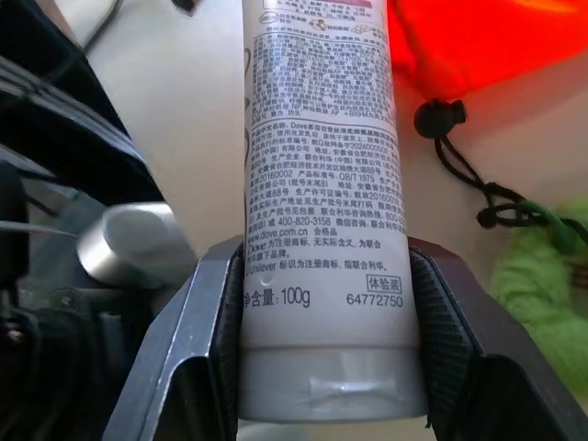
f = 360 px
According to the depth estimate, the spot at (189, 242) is 177 millimeters from the camera.
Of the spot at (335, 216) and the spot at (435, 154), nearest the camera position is the spot at (335, 216).
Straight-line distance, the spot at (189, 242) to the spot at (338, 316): 127 millimeters.
